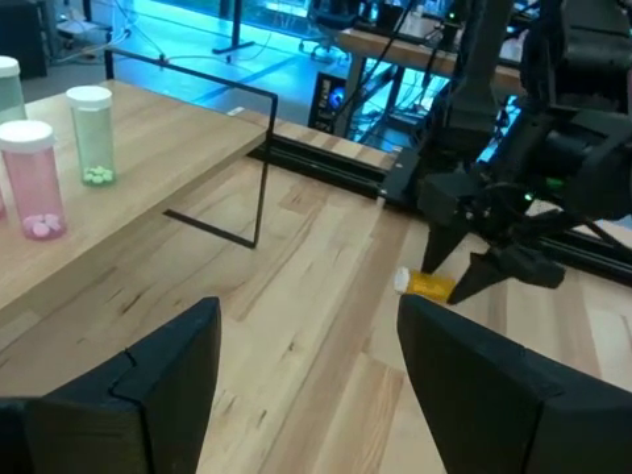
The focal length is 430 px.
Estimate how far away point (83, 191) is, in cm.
28.6
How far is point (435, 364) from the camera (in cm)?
8.6
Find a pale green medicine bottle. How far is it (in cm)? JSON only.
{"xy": [88, 98], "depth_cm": 26.6}
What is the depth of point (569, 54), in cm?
33.8
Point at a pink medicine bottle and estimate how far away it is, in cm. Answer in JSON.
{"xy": [24, 137], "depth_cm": 20.8}
